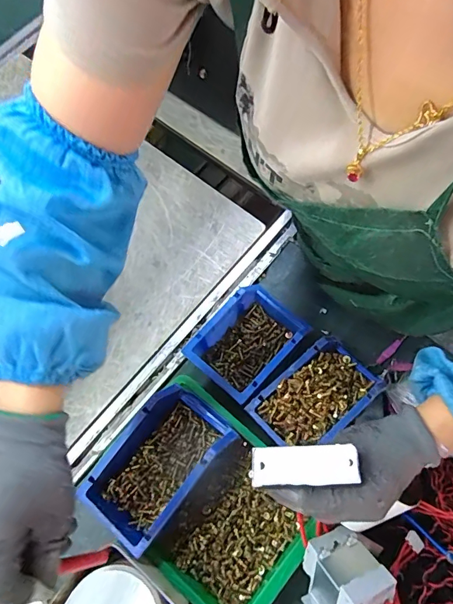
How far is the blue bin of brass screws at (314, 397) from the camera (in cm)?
52.8
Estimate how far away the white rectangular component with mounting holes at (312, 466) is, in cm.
32.3
